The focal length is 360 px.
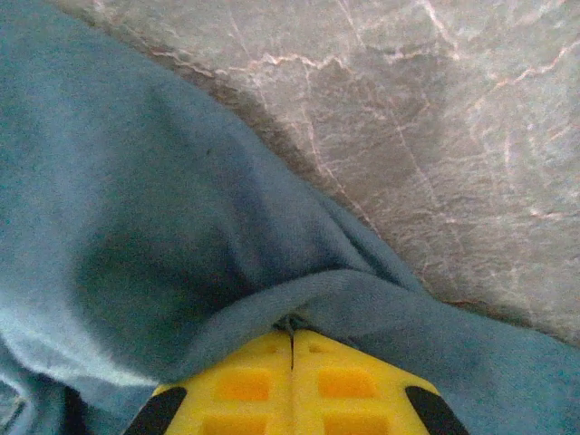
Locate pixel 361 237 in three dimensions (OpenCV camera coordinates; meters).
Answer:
(0.017, 0.006, 0.088)

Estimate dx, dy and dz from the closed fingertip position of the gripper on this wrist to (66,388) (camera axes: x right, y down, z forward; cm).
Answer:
(-6.7, 1.6, 1.0)

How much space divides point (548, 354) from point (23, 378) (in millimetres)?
141

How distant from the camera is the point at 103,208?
0.082 m

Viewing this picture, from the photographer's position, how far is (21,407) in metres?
0.103

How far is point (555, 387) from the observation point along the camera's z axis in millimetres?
90

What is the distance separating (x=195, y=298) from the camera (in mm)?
89

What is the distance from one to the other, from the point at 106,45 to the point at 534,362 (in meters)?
0.132

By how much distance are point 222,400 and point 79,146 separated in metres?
0.065

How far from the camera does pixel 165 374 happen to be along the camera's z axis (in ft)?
0.247

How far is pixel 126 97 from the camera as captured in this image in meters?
0.083

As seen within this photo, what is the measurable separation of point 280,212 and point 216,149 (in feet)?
0.072

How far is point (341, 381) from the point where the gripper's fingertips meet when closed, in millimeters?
23

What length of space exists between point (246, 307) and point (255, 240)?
16mm

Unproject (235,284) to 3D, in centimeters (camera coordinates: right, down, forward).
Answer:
(-1.5, 1.8, 9.1)

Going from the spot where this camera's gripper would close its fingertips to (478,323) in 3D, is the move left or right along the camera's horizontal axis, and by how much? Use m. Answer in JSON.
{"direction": "right", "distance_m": 0.046}

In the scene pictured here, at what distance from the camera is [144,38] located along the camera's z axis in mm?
90

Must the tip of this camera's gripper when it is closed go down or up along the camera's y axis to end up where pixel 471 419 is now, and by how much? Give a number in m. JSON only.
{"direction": "down", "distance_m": 0.019}

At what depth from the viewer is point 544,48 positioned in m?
0.072

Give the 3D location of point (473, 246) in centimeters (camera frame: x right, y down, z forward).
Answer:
(4.5, 0.8, 8.8)

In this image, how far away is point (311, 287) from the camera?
0.084m

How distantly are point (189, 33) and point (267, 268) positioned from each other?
61 millimetres
